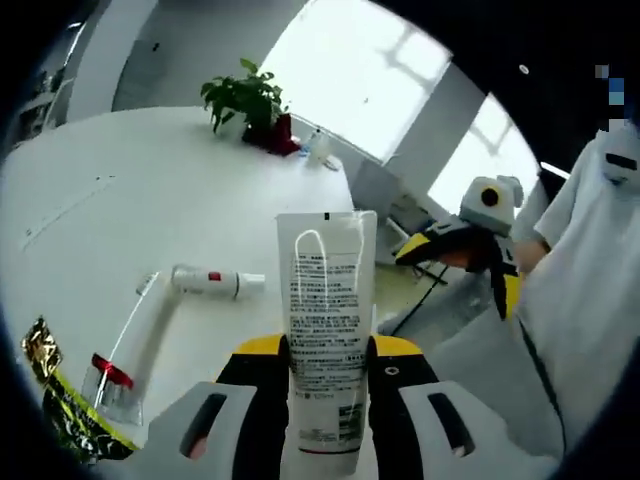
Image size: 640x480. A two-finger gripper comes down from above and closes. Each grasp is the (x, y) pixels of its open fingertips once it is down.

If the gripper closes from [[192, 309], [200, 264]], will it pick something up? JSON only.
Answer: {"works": true}

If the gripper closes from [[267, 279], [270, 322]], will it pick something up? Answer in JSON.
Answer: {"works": false, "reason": "slips"}

